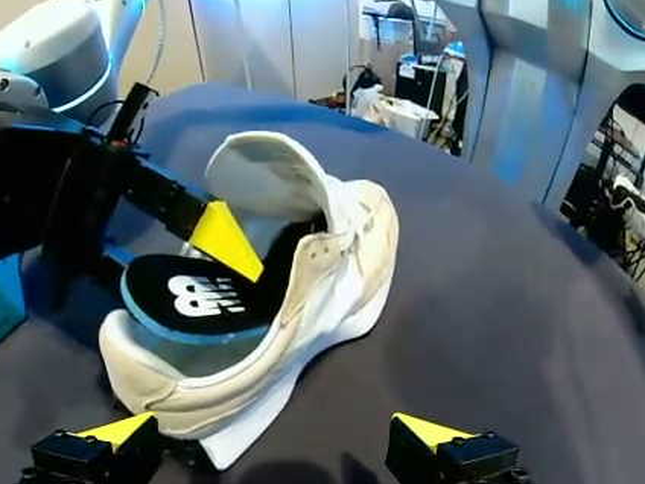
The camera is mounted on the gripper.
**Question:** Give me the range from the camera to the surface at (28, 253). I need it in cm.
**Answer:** 32.9 cm

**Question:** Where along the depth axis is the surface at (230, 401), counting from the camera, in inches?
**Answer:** 5.7 in

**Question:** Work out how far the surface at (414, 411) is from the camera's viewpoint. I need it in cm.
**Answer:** 20.6 cm

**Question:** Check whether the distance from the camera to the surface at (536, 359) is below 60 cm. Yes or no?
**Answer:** yes

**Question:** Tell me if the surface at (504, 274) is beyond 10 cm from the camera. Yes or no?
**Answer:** yes

